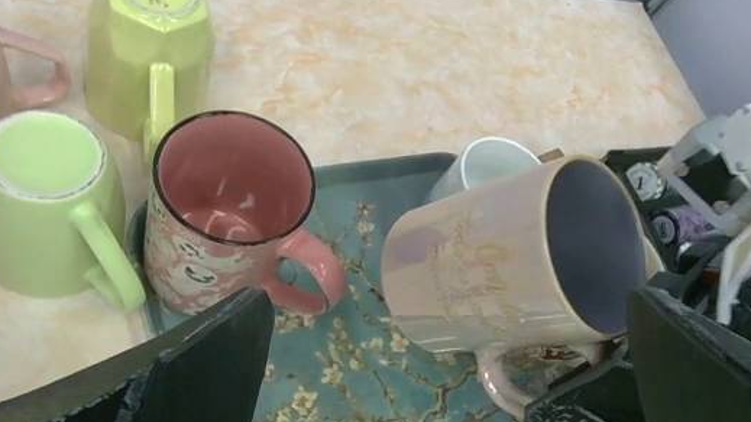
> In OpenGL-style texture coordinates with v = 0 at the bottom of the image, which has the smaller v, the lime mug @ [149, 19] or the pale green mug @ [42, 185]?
the pale green mug
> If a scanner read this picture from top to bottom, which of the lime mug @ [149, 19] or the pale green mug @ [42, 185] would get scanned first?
the lime mug
